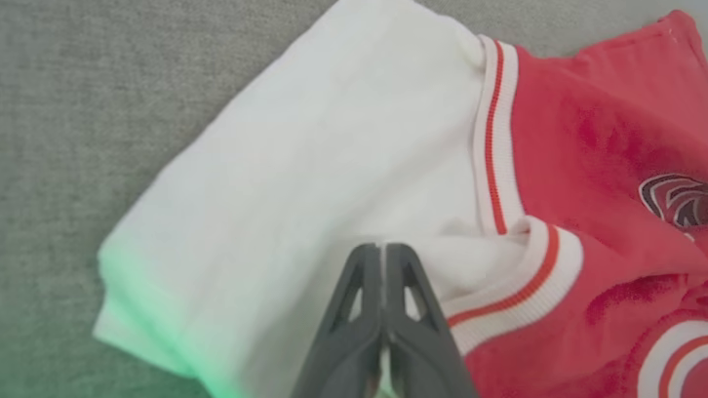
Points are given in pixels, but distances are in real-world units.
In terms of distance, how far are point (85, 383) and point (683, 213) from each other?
8.39 inches

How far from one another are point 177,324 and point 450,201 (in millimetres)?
83

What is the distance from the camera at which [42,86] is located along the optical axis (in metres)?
0.11

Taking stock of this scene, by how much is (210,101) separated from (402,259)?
0.212 ft

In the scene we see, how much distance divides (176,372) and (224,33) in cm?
8.6

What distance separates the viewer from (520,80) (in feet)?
0.55

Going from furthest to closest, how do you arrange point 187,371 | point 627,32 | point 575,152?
point 627,32 > point 575,152 > point 187,371

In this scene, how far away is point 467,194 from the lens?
0.15 meters

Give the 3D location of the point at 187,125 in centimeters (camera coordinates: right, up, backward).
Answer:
(-4.0, 1.8, -11.7)

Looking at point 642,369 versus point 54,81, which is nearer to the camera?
point 54,81

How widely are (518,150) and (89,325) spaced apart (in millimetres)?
130

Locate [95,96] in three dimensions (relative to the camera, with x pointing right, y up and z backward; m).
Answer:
(-0.058, 0.023, -0.110)

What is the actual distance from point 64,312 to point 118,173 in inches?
1.18

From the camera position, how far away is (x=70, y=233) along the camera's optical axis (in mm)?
98

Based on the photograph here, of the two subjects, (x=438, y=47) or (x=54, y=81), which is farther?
(x=438, y=47)

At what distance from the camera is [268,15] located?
142 millimetres

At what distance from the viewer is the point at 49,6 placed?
0.11 meters

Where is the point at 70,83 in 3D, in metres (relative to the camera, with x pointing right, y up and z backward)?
(-0.063, 0.026, -0.109)

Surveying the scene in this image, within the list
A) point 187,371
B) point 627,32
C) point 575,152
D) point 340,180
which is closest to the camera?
point 187,371

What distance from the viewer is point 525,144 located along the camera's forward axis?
16.1 centimetres

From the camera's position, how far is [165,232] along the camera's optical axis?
106 mm

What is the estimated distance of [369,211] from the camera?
0.13 meters
